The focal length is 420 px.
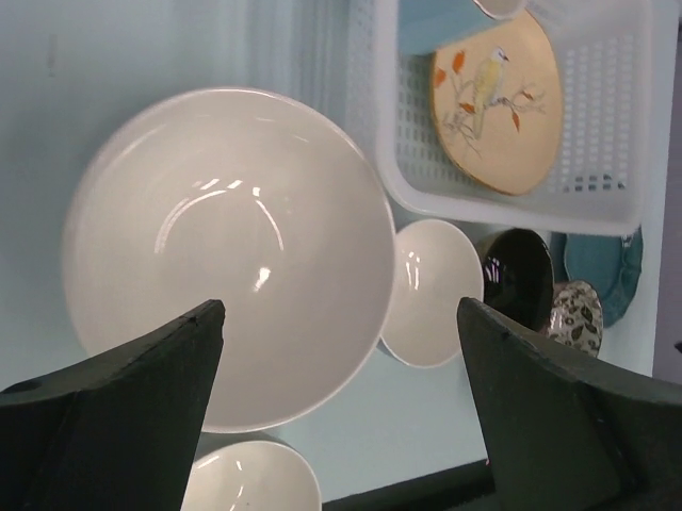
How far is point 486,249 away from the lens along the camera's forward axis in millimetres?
375

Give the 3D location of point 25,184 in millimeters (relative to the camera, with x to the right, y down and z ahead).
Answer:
(-181, -42, 233)

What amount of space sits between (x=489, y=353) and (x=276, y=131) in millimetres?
192

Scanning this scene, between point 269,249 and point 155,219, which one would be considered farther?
point 269,249

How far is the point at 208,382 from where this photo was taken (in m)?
0.131

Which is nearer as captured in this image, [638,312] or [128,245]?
[128,245]

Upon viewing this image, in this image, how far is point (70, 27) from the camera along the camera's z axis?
0.242 metres

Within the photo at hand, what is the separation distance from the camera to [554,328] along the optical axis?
1.665 feet

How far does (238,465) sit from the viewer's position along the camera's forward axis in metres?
0.308

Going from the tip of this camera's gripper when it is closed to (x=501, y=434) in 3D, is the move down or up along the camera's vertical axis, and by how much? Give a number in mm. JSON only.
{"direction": "down", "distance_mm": 29}

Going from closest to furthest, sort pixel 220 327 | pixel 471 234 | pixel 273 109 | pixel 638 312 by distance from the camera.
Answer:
pixel 220 327 < pixel 273 109 < pixel 471 234 < pixel 638 312

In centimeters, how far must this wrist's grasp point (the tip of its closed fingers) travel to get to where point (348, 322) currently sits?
13.1

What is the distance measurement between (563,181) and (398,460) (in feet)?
1.156

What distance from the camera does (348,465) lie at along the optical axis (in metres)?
0.365

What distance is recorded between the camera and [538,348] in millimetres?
96

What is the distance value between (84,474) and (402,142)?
1.160ft

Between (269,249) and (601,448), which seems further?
(269,249)

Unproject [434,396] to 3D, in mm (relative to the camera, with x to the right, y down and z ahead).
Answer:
(90, 139, 418)

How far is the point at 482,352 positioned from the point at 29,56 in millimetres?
282

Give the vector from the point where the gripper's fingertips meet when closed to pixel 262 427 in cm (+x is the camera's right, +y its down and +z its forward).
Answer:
(-4.3, 7.4, 7.7)

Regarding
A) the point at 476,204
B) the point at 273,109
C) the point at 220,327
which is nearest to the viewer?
the point at 220,327

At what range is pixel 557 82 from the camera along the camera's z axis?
1.535 feet

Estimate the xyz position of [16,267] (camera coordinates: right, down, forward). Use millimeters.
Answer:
(-186, 5, 233)

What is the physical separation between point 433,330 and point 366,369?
6.9 cm

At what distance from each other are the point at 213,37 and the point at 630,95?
1.328 ft

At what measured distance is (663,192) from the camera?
0.693 metres

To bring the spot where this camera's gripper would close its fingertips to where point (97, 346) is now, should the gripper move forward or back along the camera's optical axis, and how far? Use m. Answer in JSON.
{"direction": "forward", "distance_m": 0.037}
